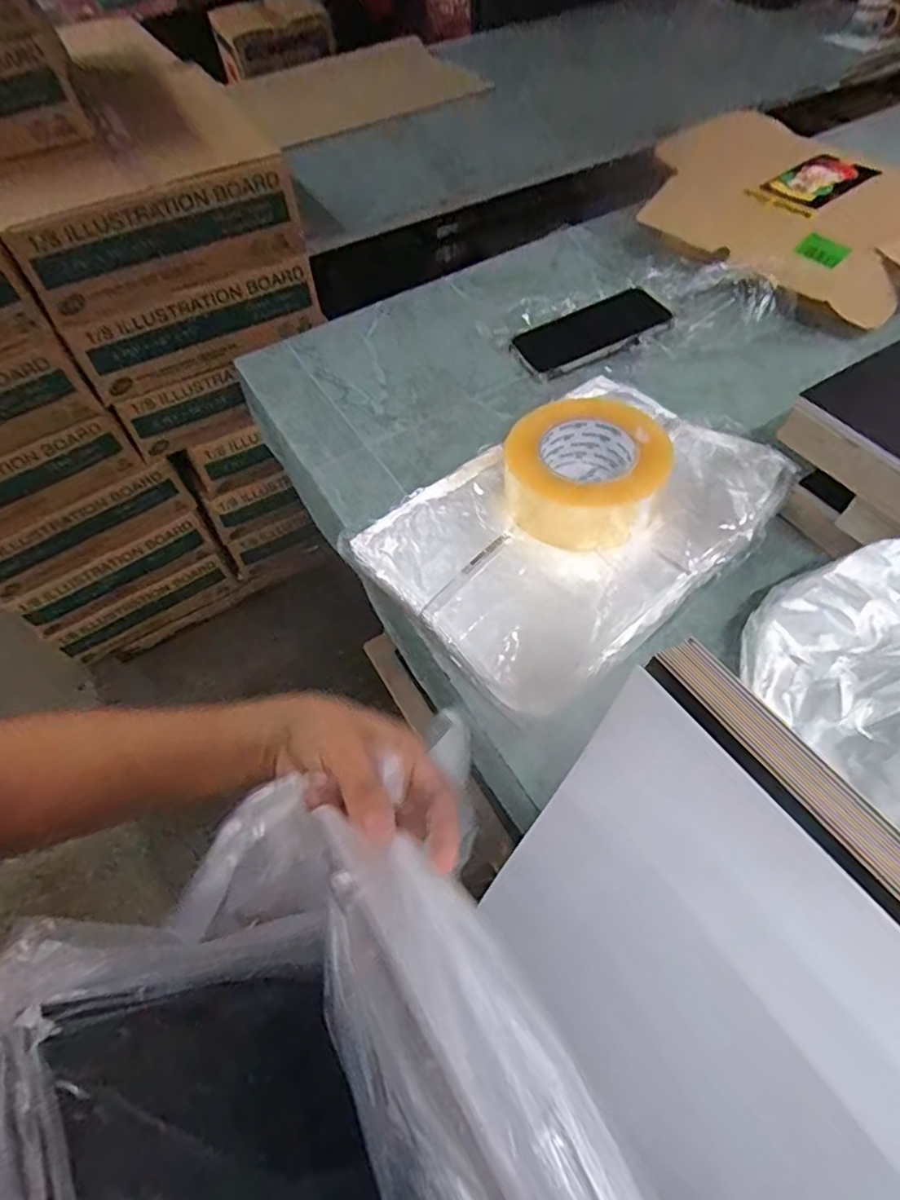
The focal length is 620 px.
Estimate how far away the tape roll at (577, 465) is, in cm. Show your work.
Edge pixels: (503, 470), (672, 470)
Actual span across the view ≈ 13.8 cm
Apparent span = 672 - 503 = 169 px
Distance from the camera = focal length × actual span / apparent span = 620 × 13.8 / 169 = 50.6 cm
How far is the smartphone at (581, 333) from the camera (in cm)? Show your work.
Edge pixels: (520, 361), (661, 303)
Actual span across the view ≈ 16.7 cm
Apparent span = √((661 - 520)² + (361 - 303)²) = 152 px
Distance from the camera = focal length × actual span / apparent span = 620 × 16.7 / 152 = 68.1 cm
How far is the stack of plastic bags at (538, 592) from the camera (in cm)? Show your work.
Edge pixels: (483, 694), (772, 448)
Actual span across the view ≈ 31.7 cm
Apparent span = √((772 - 483)² + (694 - 448)²) = 380 px
Distance from the camera = focal length × actual span / apparent span = 620 × 31.7 / 380 = 51.7 cm
